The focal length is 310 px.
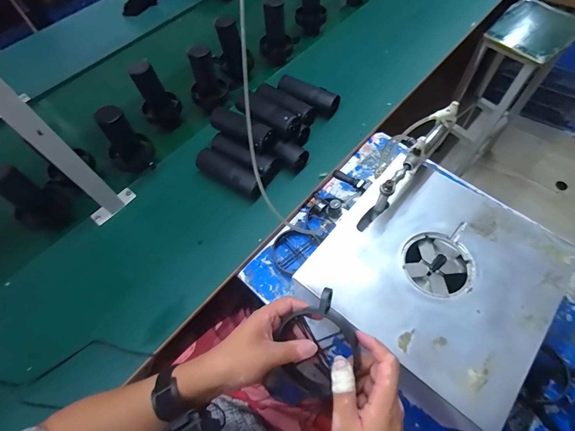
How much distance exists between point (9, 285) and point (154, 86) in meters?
0.535

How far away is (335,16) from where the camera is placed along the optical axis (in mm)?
1118

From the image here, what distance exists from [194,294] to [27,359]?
1.010 ft

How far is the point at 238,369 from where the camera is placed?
347 mm

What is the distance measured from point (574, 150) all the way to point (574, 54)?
0.503 m

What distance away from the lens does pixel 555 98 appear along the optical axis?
163.5 cm

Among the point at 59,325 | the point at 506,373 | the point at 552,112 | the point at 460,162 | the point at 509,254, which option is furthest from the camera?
the point at 552,112

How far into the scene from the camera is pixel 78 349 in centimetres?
57.1

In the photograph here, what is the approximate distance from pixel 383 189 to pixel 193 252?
0.400 m

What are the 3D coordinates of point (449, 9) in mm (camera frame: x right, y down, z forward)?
(532, -678, 1033)

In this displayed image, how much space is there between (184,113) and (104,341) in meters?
0.570

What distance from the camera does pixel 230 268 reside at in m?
0.629

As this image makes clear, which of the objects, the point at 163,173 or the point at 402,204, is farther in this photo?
the point at 163,173

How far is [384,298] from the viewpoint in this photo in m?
0.441

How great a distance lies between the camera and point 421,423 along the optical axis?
493 millimetres

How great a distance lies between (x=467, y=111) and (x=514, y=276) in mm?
1399

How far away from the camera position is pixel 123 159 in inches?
30.61

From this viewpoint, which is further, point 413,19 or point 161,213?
point 413,19

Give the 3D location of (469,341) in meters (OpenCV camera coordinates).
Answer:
(0.234, 0.162, 0.404)

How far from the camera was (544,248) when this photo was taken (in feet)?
1.497

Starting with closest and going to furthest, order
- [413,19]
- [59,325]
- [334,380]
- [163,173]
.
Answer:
1. [334,380]
2. [59,325]
3. [163,173]
4. [413,19]

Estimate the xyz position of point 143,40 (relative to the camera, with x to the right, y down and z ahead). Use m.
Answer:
(-0.495, -0.606, 1.082)

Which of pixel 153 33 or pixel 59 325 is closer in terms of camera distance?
pixel 59 325
